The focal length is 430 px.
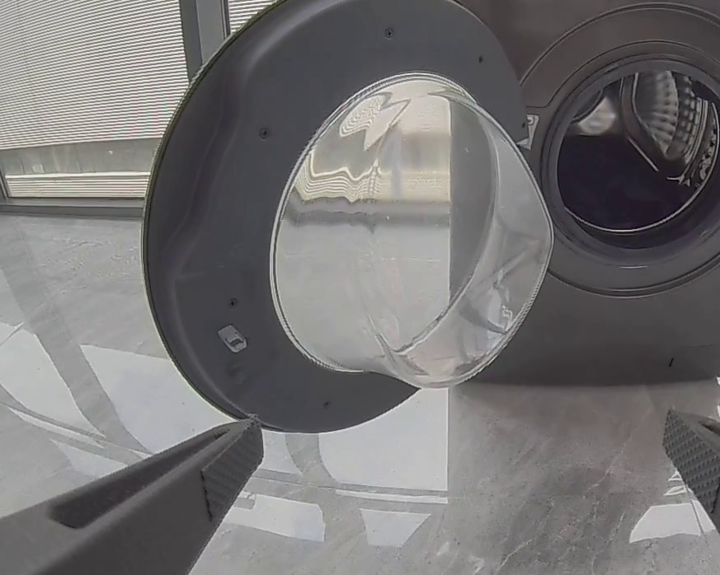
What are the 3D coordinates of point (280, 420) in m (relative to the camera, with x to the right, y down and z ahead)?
(-0.073, 0.118, 0.386)

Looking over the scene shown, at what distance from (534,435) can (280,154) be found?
0.657m

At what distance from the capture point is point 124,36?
1304mm

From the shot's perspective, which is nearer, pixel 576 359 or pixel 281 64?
pixel 281 64

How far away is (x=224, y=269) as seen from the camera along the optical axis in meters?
0.295

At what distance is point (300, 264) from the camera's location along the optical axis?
330 millimetres

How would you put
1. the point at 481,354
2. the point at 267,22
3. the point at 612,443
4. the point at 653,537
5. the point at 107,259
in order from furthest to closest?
1. the point at 107,259
2. the point at 612,443
3. the point at 653,537
4. the point at 481,354
5. the point at 267,22

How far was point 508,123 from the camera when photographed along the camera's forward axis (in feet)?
1.452

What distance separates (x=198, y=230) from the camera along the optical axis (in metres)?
0.272

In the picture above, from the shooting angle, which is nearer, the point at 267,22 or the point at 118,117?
the point at 267,22

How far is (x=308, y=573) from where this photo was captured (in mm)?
577

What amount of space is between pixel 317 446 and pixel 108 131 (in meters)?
1.499

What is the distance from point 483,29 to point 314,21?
19.4 cm

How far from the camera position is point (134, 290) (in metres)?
1.223

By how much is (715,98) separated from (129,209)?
1.877 metres

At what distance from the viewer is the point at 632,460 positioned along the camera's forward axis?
24.44 inches

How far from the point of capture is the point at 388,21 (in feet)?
0.939

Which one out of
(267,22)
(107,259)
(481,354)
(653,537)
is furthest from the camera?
(107,259)

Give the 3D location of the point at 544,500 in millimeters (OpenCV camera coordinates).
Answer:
(270, 345, 606)

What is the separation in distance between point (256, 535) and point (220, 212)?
22.17 inches

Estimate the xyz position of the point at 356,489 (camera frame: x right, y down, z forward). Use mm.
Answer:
(-14, 327, 680)

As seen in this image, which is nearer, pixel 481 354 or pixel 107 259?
pixel 481 354

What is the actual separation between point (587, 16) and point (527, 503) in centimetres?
70.6
